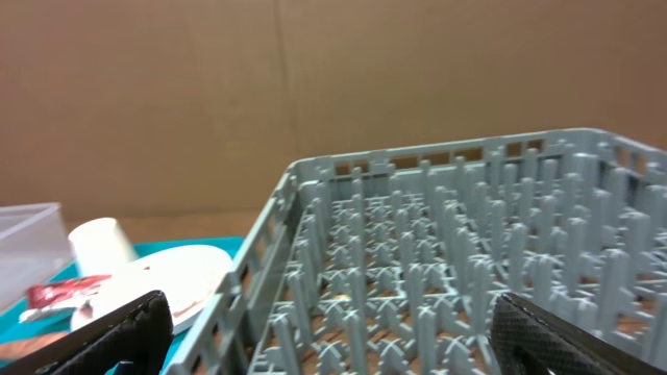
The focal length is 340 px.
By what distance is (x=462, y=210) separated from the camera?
52.7 cm

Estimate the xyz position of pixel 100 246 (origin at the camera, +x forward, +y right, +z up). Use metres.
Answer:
(0.470, -0.322, -0.085)

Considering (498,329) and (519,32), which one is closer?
(498,329)

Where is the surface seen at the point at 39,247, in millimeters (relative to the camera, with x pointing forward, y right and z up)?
(509, -443, -94)

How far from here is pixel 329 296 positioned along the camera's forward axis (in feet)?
1.272

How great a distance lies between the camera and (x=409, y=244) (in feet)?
1.353

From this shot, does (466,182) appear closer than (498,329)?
No

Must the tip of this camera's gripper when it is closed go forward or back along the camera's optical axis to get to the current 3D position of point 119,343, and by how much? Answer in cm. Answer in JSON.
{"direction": "back", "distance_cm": 2.2}

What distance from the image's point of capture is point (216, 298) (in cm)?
27.0

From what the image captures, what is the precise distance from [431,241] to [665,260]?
0.242 metres

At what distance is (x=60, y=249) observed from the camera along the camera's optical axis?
1.811 feet

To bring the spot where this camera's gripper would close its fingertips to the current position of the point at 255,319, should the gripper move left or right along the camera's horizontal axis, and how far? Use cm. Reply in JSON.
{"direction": "left", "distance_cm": 7.2}

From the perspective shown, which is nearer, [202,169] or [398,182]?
[398,182]

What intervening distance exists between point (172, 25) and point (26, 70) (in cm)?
32.0

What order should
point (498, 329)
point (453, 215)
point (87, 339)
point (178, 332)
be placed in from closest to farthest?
point (87, 339), point (498, 329), point (178, 332), point (453, 215)

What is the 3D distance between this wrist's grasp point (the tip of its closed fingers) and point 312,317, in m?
0.294

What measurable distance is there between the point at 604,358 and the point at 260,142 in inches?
23.82

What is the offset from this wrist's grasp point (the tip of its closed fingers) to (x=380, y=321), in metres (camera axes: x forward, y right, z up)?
(0.240, 0.050, -0.100)

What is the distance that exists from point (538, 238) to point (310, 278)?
0.932 feet

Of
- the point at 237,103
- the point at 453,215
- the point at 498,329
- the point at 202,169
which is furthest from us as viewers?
the point at 202,169

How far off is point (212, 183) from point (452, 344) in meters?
0.538

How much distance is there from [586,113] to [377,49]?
35.2 cm

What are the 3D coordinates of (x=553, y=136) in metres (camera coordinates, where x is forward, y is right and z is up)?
(0.542, 0.361, 0.079)

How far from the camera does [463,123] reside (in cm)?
57.0

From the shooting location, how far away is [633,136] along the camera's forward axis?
54.7cm

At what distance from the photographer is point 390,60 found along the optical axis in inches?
21.48

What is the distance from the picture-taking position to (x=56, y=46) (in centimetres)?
60.4
